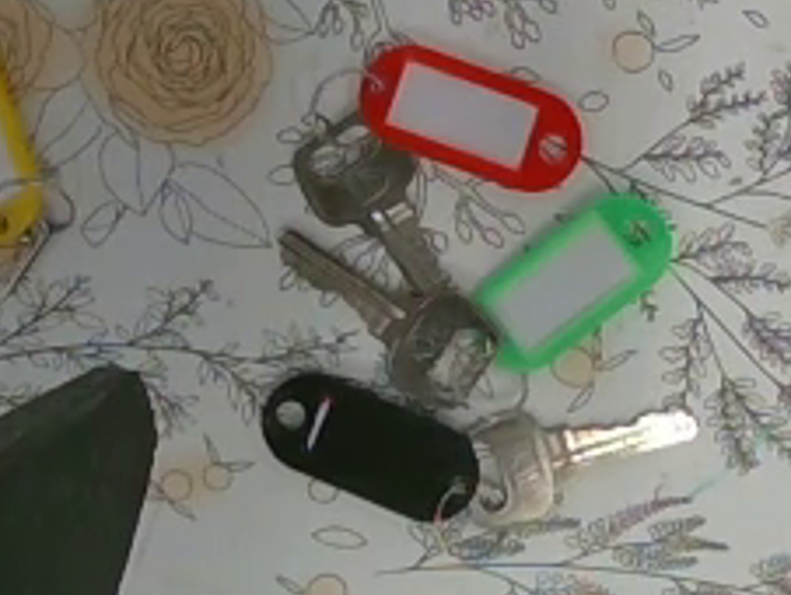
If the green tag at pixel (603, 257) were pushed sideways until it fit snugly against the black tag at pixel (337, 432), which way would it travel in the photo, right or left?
Left.
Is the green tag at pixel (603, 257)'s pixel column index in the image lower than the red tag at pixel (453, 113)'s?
No.
